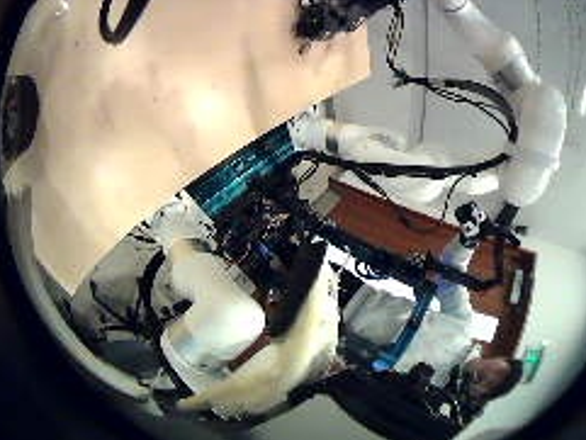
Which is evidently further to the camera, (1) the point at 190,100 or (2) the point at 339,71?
(2) the point at 339,71

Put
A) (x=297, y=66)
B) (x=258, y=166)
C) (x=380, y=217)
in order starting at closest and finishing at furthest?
(x=297, y=66)
(x=258, y=166)
(x=380, y=217)

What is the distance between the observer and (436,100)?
2.290ft

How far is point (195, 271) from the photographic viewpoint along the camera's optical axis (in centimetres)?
29.7

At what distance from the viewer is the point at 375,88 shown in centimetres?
92.4

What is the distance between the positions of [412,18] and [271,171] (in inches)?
42.80

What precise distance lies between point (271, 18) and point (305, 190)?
1.523 meters

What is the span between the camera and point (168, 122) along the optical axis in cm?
27.6

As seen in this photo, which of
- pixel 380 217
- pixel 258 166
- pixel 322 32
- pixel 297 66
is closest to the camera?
pixel 322 32

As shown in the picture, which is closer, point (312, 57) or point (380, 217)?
point (312, 57)

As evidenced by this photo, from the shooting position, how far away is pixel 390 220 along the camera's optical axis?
1.574m

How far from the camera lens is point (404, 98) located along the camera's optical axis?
834 millimetres

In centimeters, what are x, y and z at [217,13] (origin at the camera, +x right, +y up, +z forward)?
(-17.2, 35.0, 18.8)

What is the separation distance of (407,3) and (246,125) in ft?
3.552

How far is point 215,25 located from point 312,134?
0.371 metres

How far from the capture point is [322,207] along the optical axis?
6.211ft

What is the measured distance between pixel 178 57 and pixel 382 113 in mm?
1273

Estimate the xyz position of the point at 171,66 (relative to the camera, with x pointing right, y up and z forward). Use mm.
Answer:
(-231, 231, 217)

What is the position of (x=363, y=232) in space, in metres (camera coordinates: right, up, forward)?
(0.616, -0.132, 1.618)

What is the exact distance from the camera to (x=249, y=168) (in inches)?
19.76

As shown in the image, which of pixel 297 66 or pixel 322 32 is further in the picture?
pixel 297 66

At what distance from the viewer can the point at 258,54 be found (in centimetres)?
28.8

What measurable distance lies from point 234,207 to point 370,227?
1379mm
